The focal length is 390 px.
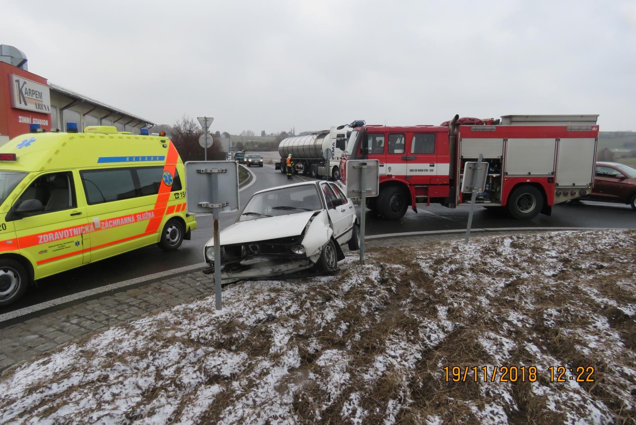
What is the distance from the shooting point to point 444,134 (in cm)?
1145

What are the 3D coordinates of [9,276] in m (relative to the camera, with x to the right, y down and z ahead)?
(-4.11, 0.85, 5.22)

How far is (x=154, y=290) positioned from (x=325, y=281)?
2618 mm

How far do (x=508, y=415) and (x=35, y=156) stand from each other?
6750 mm

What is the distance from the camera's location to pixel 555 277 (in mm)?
5484

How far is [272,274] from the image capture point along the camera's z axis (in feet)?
17.3

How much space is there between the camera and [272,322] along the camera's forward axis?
13.6 feet

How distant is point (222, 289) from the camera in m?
5.47

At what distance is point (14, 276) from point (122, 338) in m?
2.56

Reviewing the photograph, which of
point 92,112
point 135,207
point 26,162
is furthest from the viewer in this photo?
point 92,112

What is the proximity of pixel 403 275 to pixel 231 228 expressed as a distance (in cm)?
270

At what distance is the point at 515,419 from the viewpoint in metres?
2.85

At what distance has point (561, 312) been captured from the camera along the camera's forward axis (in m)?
4.27

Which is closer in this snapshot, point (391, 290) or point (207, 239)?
point (391, 290)

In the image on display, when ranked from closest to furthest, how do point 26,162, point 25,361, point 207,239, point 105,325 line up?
point 25,361 < point 105,325 < point 26,162 < point 207,239

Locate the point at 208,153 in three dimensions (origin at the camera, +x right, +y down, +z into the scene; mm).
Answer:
(-8159, -4368, 29219)

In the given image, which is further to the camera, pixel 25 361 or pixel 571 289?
pixel 571 289

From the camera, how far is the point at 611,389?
3.03 m

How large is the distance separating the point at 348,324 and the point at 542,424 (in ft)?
6.39

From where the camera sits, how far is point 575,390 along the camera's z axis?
305 centimetres

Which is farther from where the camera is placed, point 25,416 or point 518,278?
point 518,278

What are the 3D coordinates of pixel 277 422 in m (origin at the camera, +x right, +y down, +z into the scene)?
(-0.28, 1.48, 2.77)

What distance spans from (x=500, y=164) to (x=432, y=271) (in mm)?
7364
